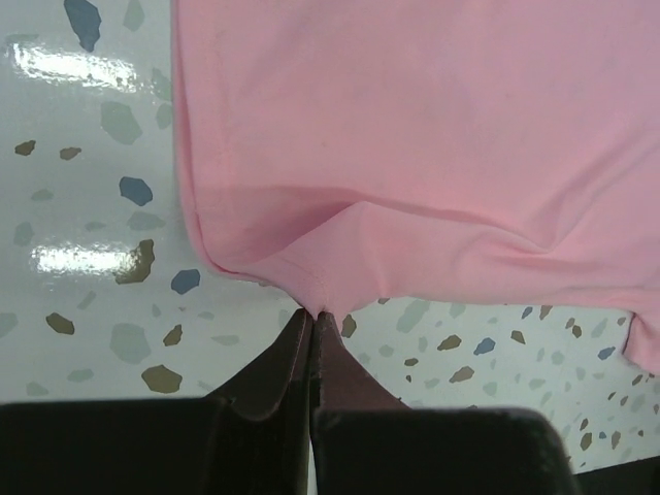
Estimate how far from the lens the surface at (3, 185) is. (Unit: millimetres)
174 millimeters or so.
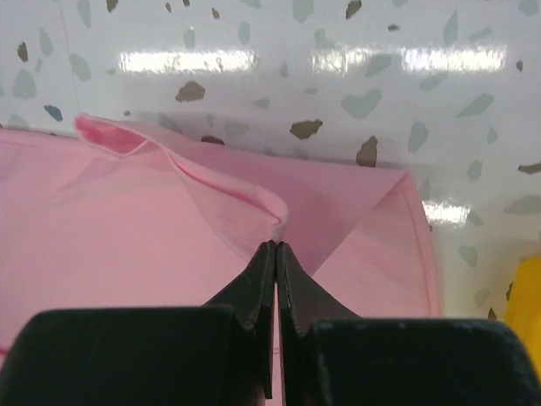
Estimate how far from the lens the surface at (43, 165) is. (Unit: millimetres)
262 millimeters or so.
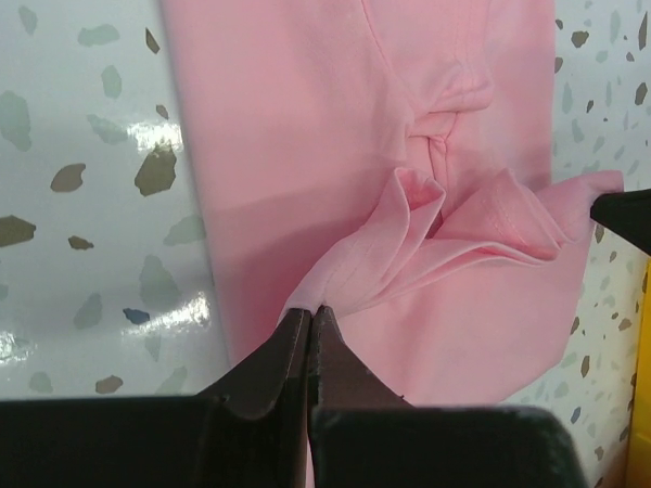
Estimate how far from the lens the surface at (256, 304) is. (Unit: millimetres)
199 millimeters or so.
